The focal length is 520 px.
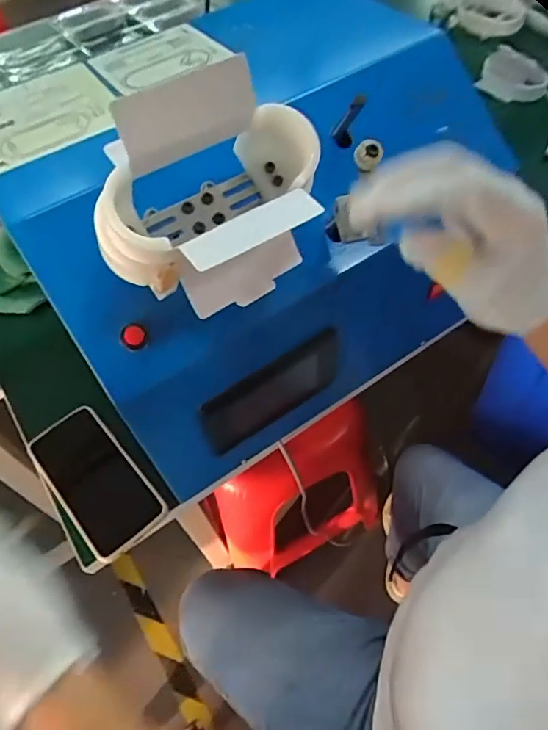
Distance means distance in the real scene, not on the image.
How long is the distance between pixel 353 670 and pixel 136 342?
41.2 centimetres

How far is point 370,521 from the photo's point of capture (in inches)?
45.76

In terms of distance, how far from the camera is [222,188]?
352 millimetres

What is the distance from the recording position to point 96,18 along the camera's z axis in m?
1.117

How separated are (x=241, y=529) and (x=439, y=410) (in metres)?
0.723

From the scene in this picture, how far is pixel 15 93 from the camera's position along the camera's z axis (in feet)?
1.451

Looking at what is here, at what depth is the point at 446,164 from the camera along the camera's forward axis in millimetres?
269

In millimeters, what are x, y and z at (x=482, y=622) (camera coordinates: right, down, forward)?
(102, 125, 251)

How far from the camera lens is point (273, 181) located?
34.8cm

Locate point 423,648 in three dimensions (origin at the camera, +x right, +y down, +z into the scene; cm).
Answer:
(8.0, 15.3, 27.8)

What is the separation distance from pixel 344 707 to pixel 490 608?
0.331 meters

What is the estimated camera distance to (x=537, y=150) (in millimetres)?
811

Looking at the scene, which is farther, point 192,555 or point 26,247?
point 192,555

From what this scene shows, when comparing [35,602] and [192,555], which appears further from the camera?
[192,555]

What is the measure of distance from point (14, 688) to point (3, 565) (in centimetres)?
5.7

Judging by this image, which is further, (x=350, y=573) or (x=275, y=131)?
(x=350, y=573)

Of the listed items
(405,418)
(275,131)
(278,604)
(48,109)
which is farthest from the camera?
(405,418)

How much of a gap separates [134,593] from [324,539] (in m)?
0.460

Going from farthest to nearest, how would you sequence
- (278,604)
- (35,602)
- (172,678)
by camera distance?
(172,678) > (278,604) > (35,602)

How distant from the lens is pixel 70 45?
108.3 centimetres

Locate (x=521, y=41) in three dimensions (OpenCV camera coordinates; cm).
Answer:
(46.7, -60.9, 96.4)

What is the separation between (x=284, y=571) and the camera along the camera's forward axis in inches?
44.52

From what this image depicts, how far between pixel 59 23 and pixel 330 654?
1307 mm
